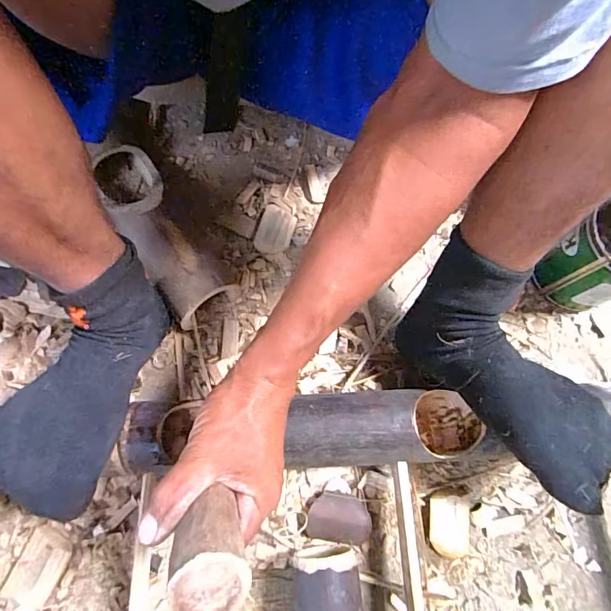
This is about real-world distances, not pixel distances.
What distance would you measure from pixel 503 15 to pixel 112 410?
381mm

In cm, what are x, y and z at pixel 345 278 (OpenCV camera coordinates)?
(2.7, -1.8, 28.6)

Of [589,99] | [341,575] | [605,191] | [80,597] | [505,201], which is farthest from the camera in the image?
[80,597]

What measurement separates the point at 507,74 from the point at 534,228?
0.438 ft

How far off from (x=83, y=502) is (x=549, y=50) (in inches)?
17.10

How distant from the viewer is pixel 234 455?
281 mm

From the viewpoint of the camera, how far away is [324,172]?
576 millimetres

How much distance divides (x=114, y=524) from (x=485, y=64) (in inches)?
18.72

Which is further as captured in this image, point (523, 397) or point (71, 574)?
point (71, 574)

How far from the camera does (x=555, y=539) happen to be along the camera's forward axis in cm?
43.3

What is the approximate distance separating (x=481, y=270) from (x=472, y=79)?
0.17 m

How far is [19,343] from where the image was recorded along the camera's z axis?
1.547 feet

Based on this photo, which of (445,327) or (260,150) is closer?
(445,327)

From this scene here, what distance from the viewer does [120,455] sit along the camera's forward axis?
0.38 meters

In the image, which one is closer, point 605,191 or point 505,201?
point 605,191

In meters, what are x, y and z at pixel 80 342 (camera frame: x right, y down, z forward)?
(-0.196, 0.032, 0.378)

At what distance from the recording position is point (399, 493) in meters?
0.40

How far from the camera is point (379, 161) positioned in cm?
27.5

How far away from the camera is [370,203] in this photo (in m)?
0.28

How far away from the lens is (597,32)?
216mm

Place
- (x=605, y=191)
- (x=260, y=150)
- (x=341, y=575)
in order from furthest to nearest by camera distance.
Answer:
(x=260, y=150), (x=341, y=575), (x=605, y=191)

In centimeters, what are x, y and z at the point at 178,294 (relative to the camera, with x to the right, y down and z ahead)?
(-13.3, -1.2, 45.3)

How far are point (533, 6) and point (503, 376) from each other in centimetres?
27.0
